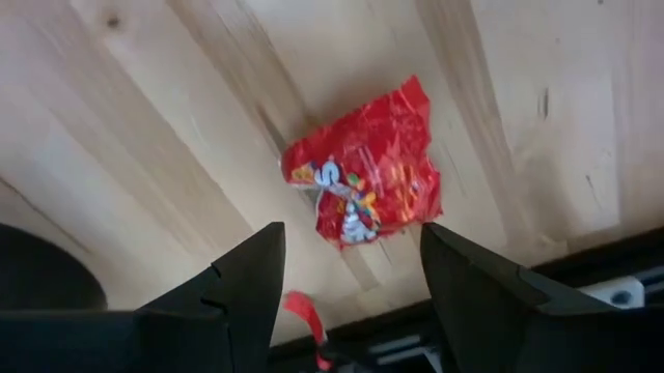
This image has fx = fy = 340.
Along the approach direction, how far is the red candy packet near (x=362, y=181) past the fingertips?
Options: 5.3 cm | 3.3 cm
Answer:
3.3 cm
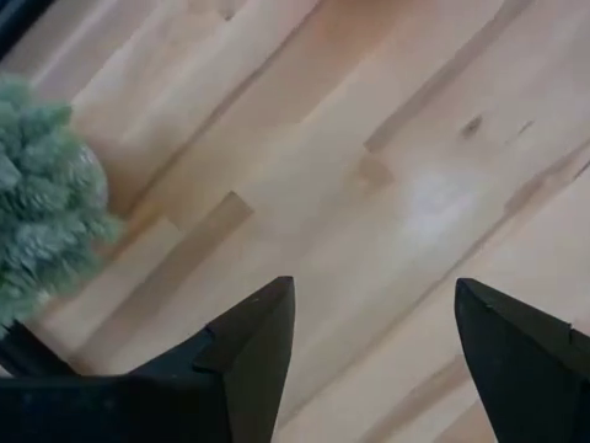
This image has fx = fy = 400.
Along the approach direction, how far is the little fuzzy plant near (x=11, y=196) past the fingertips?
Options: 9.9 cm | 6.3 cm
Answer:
9.9 cm
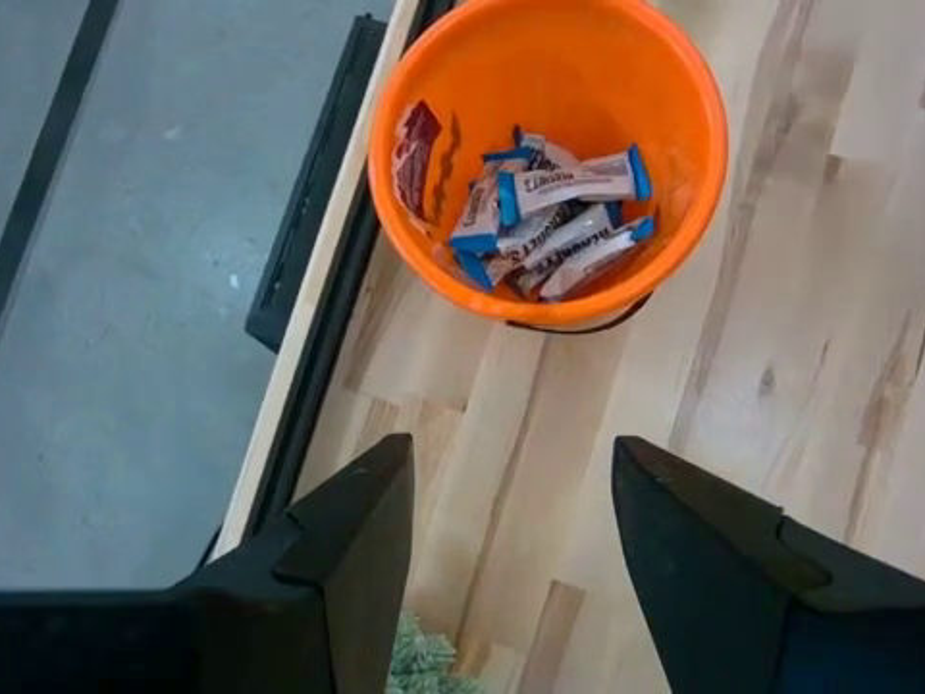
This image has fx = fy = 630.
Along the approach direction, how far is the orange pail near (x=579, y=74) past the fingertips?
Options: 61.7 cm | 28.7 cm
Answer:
28.7 cm
